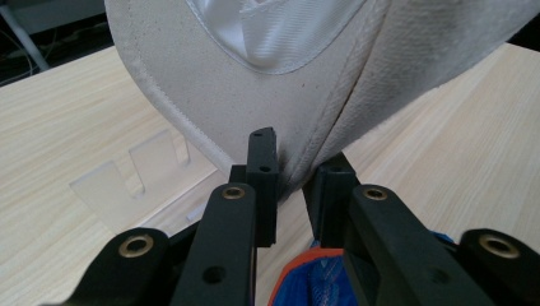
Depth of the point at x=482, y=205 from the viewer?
approximately 0.222 m
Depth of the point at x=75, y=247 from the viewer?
approximately 0.199 m
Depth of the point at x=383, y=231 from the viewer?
approximately 0.061 m
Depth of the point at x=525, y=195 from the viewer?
approximately 0.228 m
